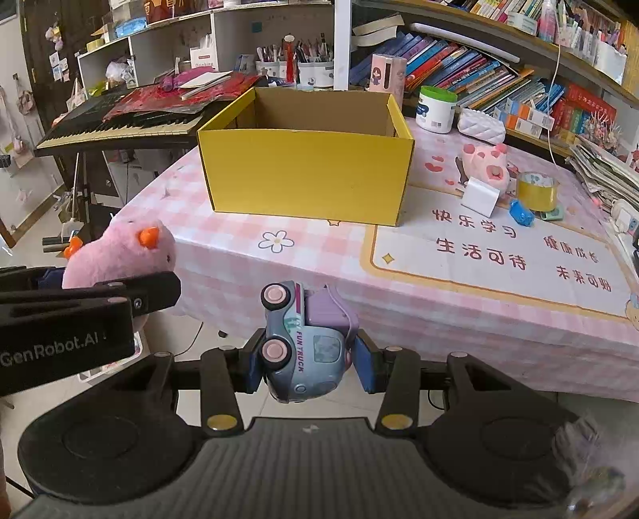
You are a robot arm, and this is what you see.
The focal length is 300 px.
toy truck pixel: (303,339)
